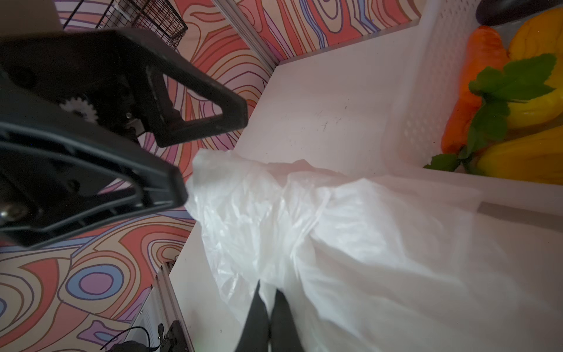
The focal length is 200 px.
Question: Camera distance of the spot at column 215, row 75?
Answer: Approx. 61.5 cm

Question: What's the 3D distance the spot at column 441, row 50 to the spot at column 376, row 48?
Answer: Approx. 20.7 cm

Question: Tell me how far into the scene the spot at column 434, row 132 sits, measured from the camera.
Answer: Approx. 22.5 cm

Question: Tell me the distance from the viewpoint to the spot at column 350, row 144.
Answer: Approx. 34.9 cm

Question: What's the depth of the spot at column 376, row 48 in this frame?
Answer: Approx. 40.4 cm

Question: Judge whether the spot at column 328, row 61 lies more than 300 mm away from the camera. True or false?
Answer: True

